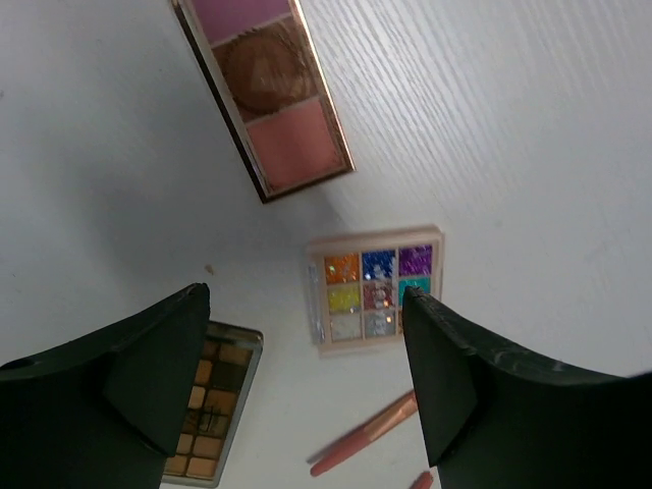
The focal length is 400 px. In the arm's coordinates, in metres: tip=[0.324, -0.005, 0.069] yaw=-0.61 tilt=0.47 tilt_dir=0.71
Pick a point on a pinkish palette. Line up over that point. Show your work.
Pinkish palette: pixel (252, 46)
Going straight down, the gripper lands at: (293, 233)
Offset right in the picture ≈ -0.014 m
Offset up in the picture ≈ 0.085 m
Picture right, in the arm's axes = (cos(yaw), sin(yaw)) = (cos(-0.61), sin(-0.61)) = (0.820, -0.573)
Picture up, in the arm's axes = (-sin(yaw), cos(yaw)) = (0.573, 0.820)
Move = offset right * picture right + offset up * picture up = -0.014 * (0.820, -0.573) + 0.085 * (0.573, 0.820) = (0.037, 0.078) m
New position = tip + move = (0.324, -0.005) + (0.037, 0.078) = (0.361, 0.073) m
Distance to move = sqrt(0.037^2 + 0.078^2) = 0.086 m
Lined up before moving (within 0.02 m)? 0.086 >= 0.02, so no
